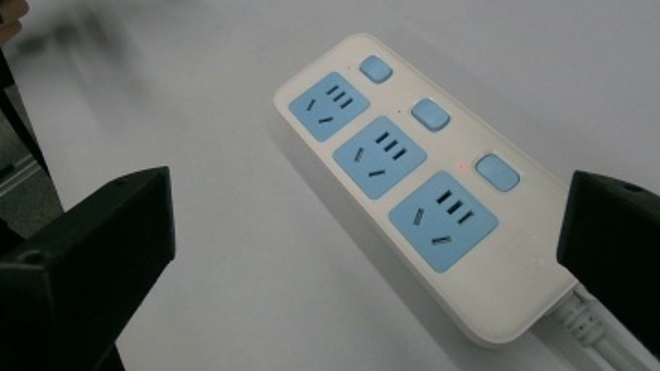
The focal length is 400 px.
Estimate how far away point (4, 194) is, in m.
1.20
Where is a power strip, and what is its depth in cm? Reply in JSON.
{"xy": [461, 200], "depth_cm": 17.3}
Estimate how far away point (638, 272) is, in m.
0.07
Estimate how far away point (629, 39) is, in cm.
22.1
